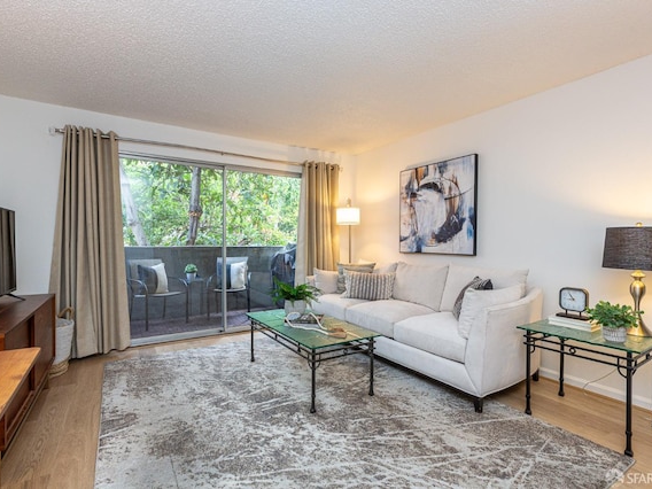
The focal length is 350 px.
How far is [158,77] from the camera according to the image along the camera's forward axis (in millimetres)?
2674

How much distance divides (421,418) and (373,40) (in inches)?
94.6

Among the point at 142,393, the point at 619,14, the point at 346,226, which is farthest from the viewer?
the point at 346,226

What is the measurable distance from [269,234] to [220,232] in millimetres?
638

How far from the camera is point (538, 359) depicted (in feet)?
9.48

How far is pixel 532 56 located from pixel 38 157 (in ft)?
13.7

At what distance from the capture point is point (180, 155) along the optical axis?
12.8ft

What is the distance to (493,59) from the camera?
244 cm

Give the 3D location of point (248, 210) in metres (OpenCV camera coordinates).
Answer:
(-0.98, -0.43, 4.39)

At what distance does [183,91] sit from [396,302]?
279cm

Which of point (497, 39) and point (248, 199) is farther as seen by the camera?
point (248, 199)

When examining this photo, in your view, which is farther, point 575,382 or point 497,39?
point 575,382

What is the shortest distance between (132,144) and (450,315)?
359cm

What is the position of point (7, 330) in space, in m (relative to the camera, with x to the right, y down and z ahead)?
(-1.65, 0.44, 1.76)

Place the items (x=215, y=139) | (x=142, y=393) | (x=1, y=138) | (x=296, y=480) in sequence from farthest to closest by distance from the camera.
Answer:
(x=215, y=139) > (x=1, y=138) > (x=142, y=393) > (x=296, y=480)

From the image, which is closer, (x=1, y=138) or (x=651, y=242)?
(x=651, y=242)

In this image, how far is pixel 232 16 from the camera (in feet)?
6.42

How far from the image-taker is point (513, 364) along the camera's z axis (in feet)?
8.28

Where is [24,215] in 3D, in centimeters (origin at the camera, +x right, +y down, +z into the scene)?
(-279, -27, 315)

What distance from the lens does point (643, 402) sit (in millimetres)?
2444

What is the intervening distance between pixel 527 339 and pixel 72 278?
3869 millimetres

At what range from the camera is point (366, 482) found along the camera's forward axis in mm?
1644

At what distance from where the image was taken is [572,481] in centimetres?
167
